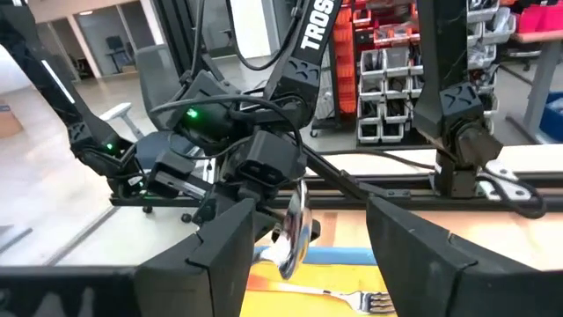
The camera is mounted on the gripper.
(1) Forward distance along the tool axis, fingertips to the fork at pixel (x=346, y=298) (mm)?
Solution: 139mm
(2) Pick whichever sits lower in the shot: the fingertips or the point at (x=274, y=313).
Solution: the point at (x=274, y=313)
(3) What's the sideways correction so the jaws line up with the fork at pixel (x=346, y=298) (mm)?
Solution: 57mm right
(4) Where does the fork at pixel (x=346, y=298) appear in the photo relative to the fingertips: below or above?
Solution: below
